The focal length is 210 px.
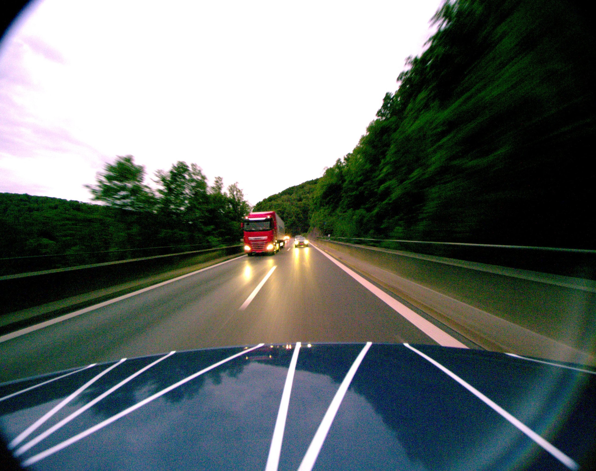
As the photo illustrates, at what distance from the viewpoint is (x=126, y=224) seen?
129 ft

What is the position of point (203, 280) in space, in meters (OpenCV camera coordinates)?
(-3.89, 1.73, 8.53)

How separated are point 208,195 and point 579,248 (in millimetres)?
57657

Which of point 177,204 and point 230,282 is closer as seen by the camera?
point 230,282

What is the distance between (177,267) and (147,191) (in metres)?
43.1

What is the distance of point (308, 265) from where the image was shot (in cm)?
1130

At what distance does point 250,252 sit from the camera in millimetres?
17341

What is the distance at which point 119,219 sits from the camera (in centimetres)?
3933

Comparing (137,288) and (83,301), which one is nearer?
(83,301)

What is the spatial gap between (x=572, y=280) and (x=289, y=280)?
8.60 meters

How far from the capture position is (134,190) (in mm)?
36893

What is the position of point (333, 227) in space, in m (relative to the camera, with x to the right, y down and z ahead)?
(6.80, -2.03, 41.45)

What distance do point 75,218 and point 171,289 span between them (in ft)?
166

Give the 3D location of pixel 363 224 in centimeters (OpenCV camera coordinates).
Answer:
(964, -202, 3115)

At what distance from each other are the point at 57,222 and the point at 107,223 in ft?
19.4

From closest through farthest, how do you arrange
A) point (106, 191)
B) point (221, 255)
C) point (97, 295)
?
point (97, 295)
point (221, 255)
point (106, 191)

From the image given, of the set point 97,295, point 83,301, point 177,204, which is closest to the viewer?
point 83,301

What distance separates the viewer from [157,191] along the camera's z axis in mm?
44943

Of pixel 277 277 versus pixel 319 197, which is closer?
pixel 277 277

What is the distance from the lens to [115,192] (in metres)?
37.0

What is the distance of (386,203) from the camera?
29539mm

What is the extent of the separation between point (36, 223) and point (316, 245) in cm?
4659

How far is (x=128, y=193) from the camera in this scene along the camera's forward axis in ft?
123
